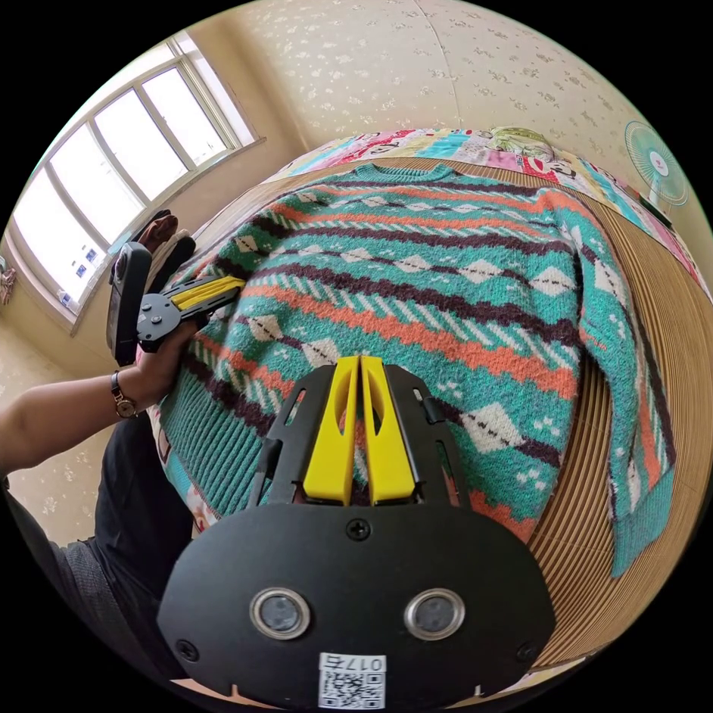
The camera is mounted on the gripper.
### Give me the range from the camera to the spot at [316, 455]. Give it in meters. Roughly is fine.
About 0.07 meters.

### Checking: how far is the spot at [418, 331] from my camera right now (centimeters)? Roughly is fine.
About 13 centimeters.

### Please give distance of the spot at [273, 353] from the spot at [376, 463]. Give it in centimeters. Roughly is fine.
About 13 centimeters.

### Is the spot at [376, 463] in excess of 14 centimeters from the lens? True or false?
False.

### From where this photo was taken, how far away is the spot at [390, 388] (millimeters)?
About 96 millimeters.

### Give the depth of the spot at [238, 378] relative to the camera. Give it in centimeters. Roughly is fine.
About 16 centimeters.

